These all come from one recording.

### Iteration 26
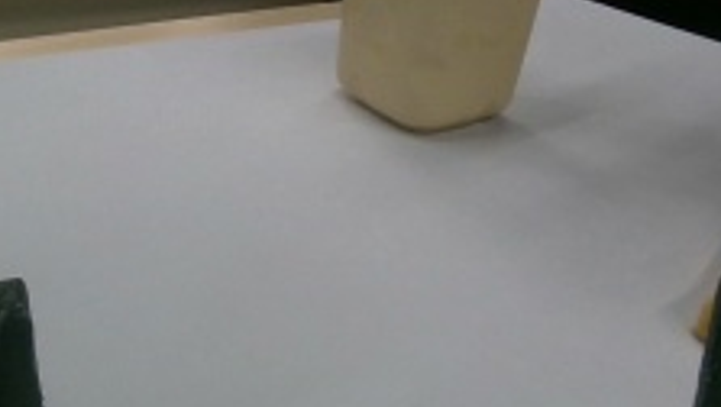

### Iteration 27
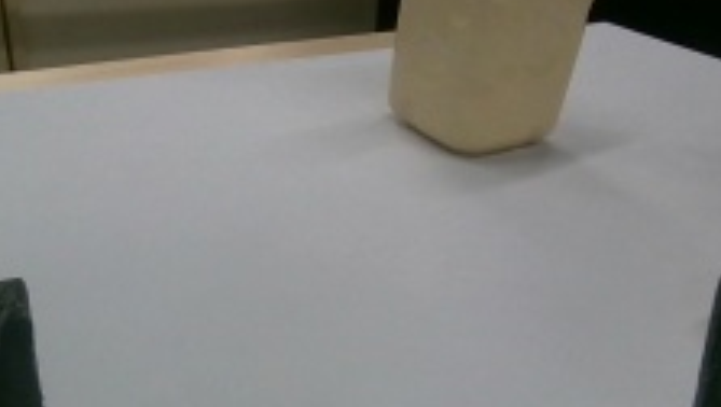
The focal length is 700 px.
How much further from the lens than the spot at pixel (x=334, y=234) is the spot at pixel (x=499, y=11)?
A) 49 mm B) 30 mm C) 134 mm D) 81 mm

A

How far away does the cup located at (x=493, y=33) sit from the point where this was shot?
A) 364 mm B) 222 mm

A

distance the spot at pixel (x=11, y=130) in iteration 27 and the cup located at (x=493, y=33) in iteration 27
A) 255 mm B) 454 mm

A

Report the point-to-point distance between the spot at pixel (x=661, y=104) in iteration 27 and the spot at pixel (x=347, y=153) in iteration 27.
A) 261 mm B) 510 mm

A

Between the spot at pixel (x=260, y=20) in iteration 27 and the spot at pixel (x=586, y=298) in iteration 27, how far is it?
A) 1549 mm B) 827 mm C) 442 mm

A

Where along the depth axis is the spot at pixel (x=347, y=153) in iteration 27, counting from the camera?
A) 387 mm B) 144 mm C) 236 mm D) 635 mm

A

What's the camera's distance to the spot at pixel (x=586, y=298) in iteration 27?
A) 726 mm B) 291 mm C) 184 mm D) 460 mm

B

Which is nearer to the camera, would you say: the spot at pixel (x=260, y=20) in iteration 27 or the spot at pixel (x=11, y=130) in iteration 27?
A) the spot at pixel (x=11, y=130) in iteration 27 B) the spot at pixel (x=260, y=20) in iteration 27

A

